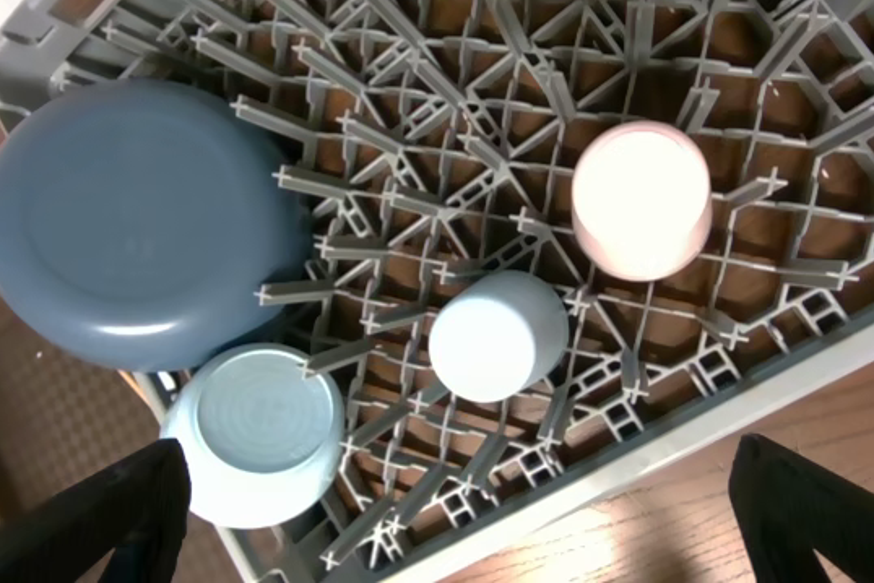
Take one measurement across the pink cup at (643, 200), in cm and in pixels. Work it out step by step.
Physical span: about 5.8 cm
Edges: (573, 205), (711, 197)
Span in the image = sqrt((711 - 573)^2 + (205 - 197)^2) = 138 px
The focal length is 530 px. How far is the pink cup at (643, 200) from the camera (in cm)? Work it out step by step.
Depth = focal length * physical span / span in the image = 530 * 5.8 / 138 = 22.3 cm
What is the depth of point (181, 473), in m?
0.089
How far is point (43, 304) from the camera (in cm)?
30.6
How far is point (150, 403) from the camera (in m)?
0.348
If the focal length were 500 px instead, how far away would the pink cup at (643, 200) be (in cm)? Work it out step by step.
Depth = focal length * physical span / span in the image = 500 * 5.8 / 138 = 21.0 cm
